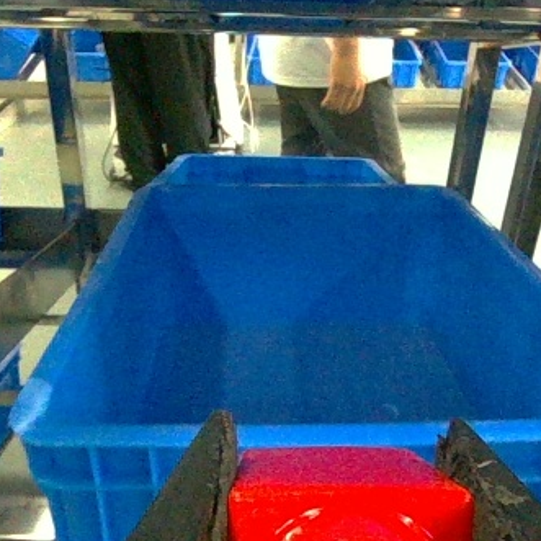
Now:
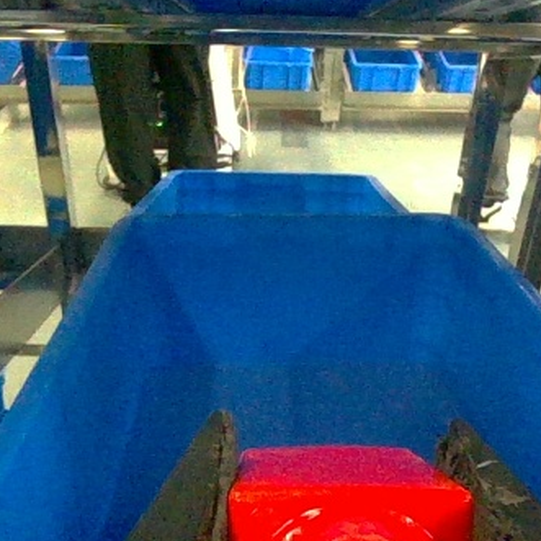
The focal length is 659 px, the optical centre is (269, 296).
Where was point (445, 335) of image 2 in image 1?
[435, 296]
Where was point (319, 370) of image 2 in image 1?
[320, 329]
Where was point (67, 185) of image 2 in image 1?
[83, 171]
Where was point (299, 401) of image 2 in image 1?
[303, 355]
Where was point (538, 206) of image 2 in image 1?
[527, 187]
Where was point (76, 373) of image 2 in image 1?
[110, 308]
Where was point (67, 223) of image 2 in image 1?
[82, 205]
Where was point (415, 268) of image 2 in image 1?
[409, 235]
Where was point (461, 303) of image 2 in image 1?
[450, 264]
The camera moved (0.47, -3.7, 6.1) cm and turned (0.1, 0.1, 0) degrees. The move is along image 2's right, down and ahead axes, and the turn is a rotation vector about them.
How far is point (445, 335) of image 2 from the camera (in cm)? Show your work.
In image 1: (435, 296)
Lens distortion: small
With the camera's turn undone = (435, 296) rotated by (-0.1, -0.1, 0) degrees = (434, 297)
Parallax in y = 297 - 335 = -38 px
Pixels from centre = 297 - 296 = 1 px
Depth = (focal length * move down - pixels from centre * move ahead) / parallax = (659 * (-3.7) - 1 * 6.1) / (-38) = (-2438.3 - 6.1) / (-38) = -2444.4 / (-38) = 64.3 cm
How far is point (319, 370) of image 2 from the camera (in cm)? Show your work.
In image 1: (320, 329)
Lens distortion: small
With the camera's turn undone = (320, 329) rotated by (-0.1, -0.1, 0) degrees = (319, 330)
Parallax in y = 330 - 370 = -40 px
Pixels from centre = 330 - 296 = 34 px
Depth = (focal length * move down - pixels from centre * move ahead) / parallax = (659 * (-3.7) - 34 * 6.1) / (-40) = (-2438.3 - 207.4) / (-40) = -2645.7 / (-40) = 66.1 cm
